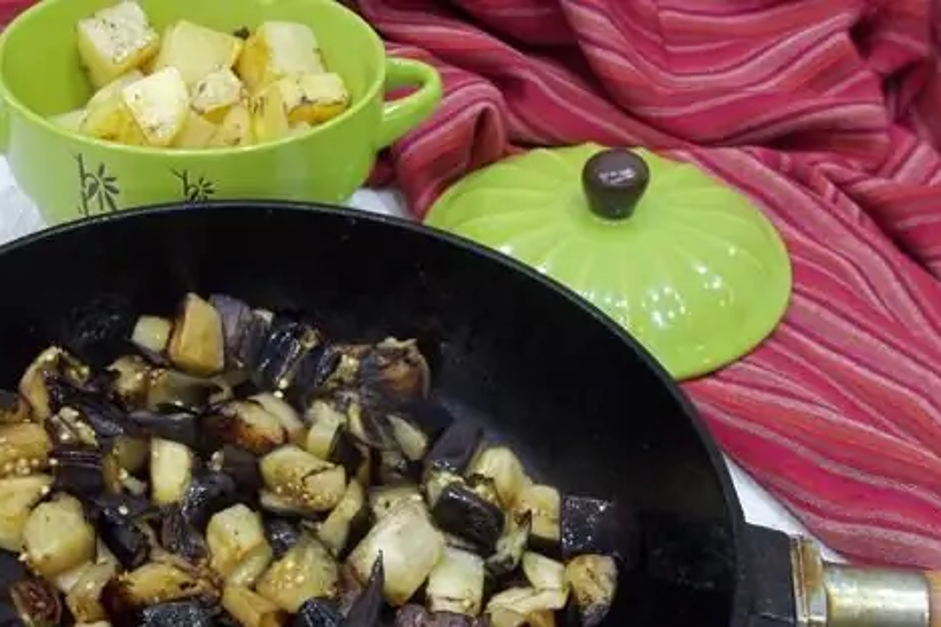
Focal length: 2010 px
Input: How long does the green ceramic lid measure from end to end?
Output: approx. 11.9 centimeters
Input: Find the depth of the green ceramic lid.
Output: approx. 68.4 centimeters
